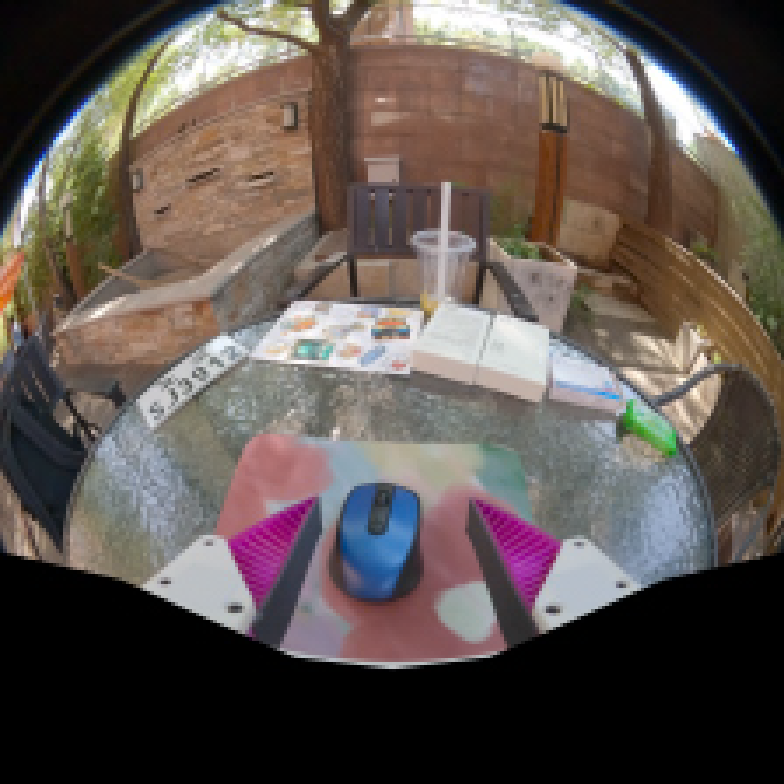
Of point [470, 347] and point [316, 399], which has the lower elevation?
point [316, 399]
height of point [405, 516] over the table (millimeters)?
30mm
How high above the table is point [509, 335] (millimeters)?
26mm
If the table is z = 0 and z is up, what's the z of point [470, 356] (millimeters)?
27mm
